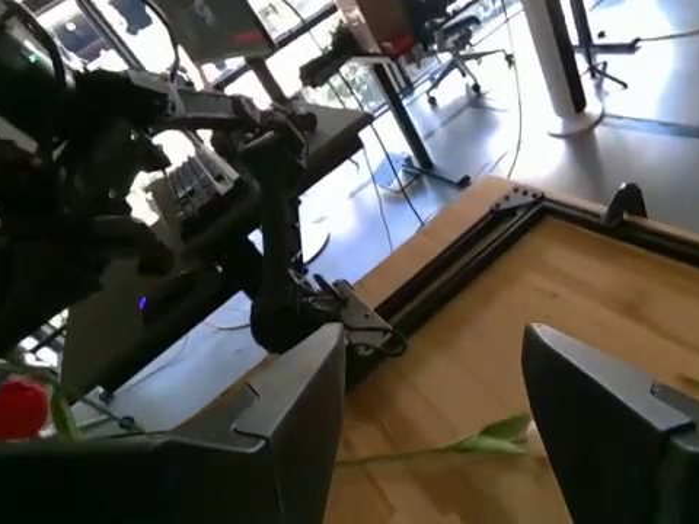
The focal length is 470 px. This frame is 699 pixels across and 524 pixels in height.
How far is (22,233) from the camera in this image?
358 millimetres

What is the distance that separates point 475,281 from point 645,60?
2638mm

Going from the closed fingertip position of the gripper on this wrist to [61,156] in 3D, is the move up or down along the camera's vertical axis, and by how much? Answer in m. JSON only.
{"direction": "up", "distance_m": 0.100}

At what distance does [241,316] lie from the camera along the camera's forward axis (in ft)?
9.20

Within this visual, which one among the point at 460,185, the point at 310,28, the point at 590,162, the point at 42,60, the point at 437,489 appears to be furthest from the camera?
the point at 310,28

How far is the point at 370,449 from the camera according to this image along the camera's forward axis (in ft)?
1.76

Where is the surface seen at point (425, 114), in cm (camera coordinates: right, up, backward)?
(58.3, 111.5, -352.5)

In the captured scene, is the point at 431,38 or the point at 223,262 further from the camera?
the point at 431,38

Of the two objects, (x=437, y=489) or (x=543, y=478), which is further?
(x=437, y=489)

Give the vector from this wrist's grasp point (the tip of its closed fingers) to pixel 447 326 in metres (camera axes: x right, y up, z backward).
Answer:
(0.108, -0.066, -0.504)

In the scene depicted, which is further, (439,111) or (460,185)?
(439,111)

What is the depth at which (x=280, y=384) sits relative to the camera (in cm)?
7.4

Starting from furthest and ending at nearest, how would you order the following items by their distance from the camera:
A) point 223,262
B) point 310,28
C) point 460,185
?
point 310,28 > point 460,185 > point 223,262

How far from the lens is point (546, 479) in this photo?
0.41 metres

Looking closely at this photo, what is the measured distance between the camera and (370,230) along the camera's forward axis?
2.71 metres

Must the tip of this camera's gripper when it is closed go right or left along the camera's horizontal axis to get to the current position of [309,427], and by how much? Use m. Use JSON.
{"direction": "left", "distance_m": 0.028}

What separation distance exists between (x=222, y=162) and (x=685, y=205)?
63.88 inches

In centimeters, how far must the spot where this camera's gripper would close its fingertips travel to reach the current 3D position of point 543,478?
38.3

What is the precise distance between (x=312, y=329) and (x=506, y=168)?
83.89 inches

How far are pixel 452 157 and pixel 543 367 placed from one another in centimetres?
287.7

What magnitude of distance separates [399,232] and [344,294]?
1842 mm

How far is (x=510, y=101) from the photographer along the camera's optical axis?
2.97 metres

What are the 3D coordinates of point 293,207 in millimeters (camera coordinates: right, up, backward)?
(-73, 74, -651)

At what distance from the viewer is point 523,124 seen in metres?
2.67

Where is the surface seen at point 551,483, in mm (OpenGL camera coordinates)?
(180, -198, -403)

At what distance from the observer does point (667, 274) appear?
1.603 feet

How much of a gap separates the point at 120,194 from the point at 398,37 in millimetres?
2028
